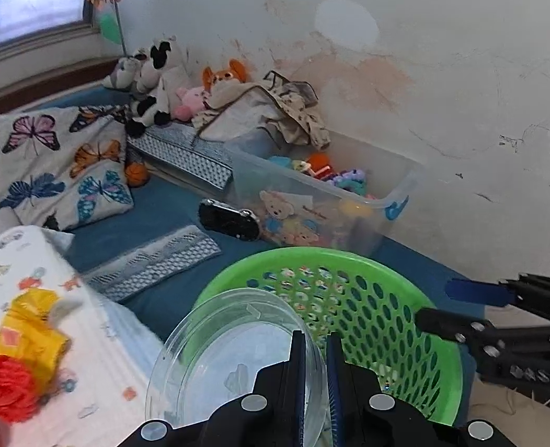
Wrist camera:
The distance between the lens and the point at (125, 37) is 126.2 cm.
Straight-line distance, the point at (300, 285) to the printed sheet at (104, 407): 26.6 cm.
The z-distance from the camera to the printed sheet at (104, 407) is 20.7 cm.
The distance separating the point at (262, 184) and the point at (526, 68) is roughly 71.5 cm.
